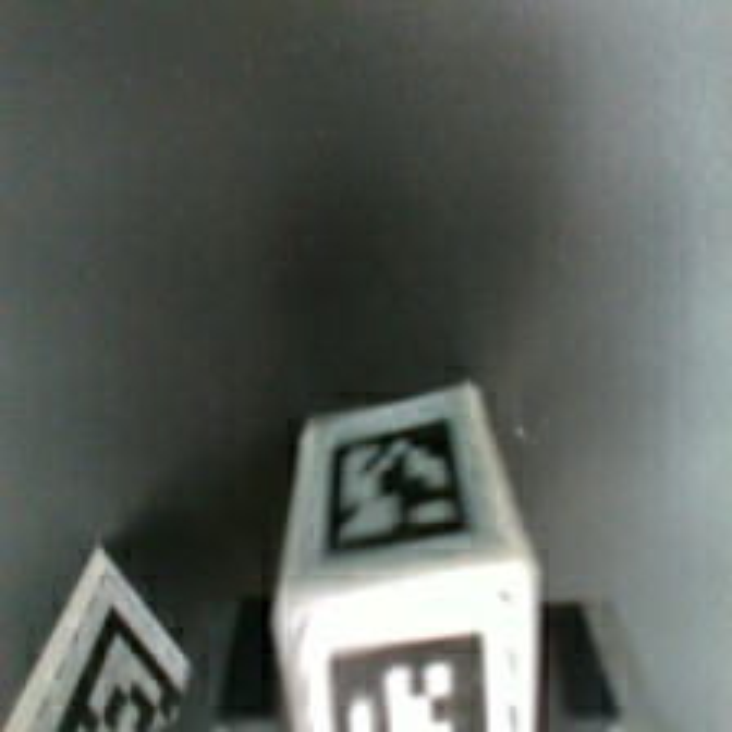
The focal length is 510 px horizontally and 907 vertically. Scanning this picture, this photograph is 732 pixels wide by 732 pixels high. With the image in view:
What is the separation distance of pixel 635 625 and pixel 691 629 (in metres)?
0.011

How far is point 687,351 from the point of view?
0.291ft

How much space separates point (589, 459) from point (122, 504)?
85mm

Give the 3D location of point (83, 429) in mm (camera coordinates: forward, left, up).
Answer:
(91, 51, -7)

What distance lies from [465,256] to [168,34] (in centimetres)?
5.0

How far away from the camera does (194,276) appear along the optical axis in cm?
8.6

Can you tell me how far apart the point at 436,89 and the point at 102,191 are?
5.4cm

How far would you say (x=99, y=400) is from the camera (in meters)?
0.090

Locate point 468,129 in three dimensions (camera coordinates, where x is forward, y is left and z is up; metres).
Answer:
(0.082, -0.015, 0.021)

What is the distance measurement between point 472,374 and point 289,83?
4.1 centimetres

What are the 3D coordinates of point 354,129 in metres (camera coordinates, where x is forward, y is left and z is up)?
(0.082, 0.003, 0.021)

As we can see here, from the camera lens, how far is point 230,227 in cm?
8.5

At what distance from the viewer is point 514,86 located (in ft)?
0.263

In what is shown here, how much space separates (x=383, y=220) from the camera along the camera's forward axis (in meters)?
0.084

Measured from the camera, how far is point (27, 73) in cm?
8.0

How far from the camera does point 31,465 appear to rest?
93 millimetres

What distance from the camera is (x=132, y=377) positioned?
0.090 m

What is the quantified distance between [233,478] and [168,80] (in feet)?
0.129
